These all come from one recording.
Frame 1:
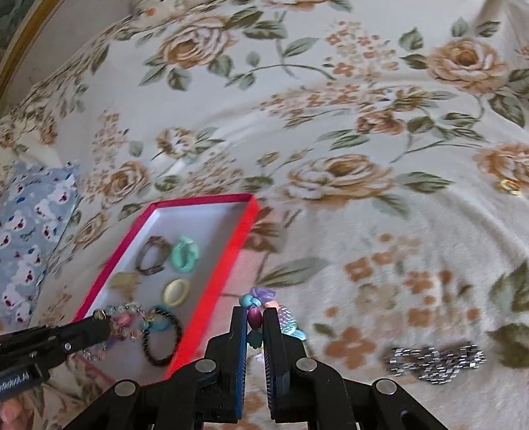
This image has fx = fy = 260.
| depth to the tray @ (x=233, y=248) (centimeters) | 30.4 |
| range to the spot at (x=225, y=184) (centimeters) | 44.8 |
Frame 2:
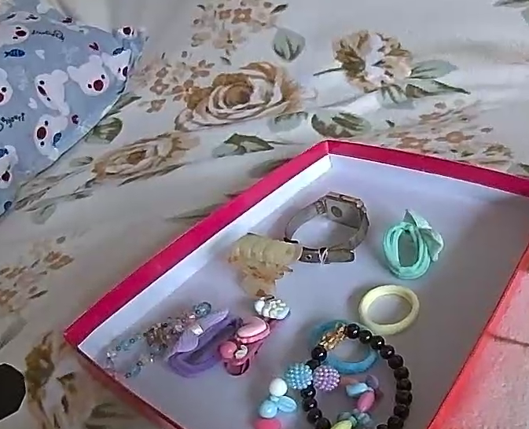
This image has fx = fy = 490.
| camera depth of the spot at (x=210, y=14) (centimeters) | 67.8 |
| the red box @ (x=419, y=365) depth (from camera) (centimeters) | 23.1 |
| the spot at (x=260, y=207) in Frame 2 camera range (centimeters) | 39.2 |
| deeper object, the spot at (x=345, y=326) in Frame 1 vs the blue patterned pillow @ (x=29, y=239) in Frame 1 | blue patterned pillow @ (x=29, y=239) in Frame 1 |
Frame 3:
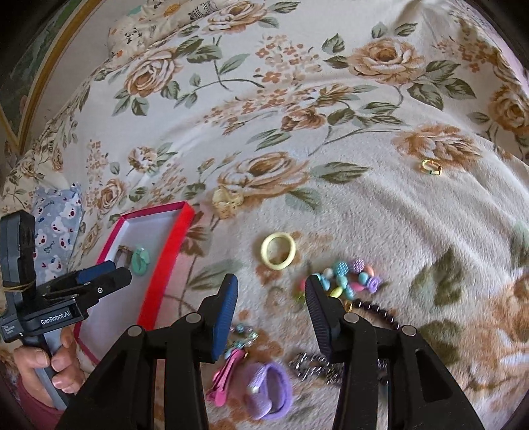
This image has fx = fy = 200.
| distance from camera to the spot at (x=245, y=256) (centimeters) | 21.6 |
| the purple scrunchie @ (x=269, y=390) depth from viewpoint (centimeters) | 11.5 |
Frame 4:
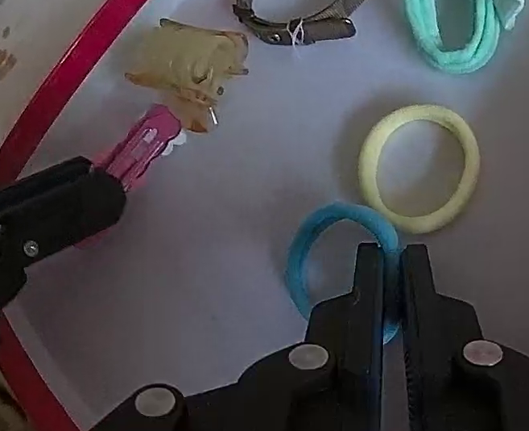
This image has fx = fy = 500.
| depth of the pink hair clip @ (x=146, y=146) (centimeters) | 17.3 |
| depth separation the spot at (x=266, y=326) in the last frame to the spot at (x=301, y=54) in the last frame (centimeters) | 2.9 |
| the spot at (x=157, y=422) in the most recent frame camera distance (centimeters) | 7.3 |
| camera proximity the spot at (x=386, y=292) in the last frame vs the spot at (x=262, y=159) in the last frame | spot at (x=386, y=292) in the last frame |
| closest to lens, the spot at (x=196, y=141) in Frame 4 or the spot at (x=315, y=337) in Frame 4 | spot at (x=315, y=337) in Frame 4 |
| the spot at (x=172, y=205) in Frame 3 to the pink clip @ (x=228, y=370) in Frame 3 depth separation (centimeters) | 17.3 |
